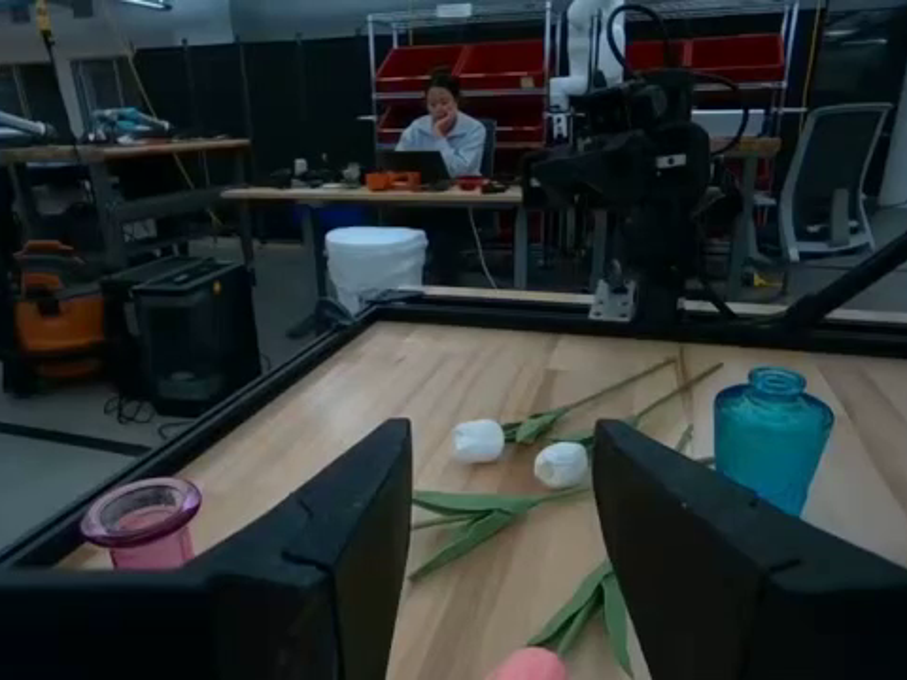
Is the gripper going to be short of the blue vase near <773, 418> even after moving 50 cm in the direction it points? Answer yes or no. No.
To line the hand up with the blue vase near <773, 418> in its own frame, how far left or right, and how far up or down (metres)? It's 0.191 m right and 0.120 m down.
